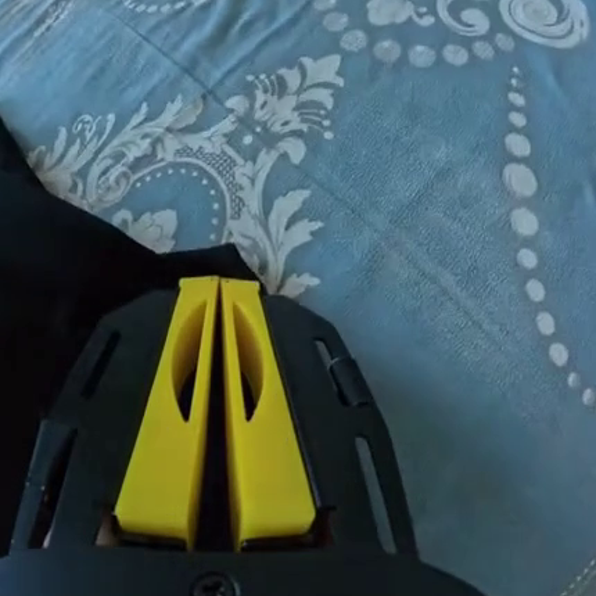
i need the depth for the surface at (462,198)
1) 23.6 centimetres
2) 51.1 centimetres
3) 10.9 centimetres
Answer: 1)
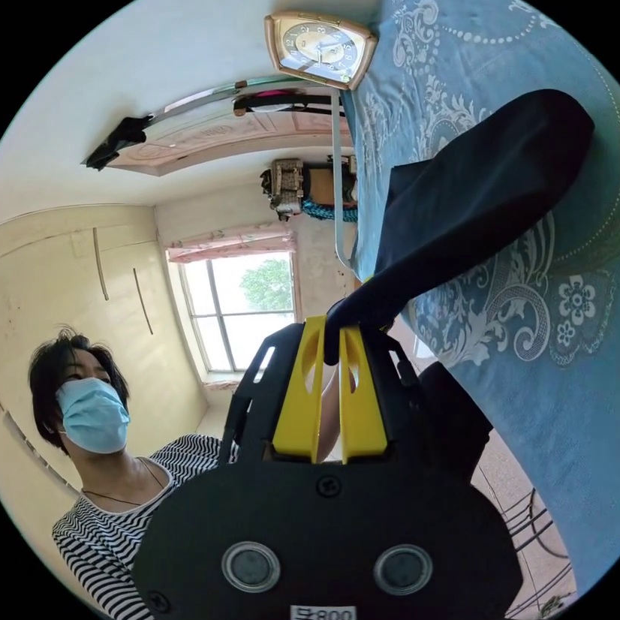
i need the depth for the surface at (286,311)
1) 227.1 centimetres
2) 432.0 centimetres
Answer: 2)
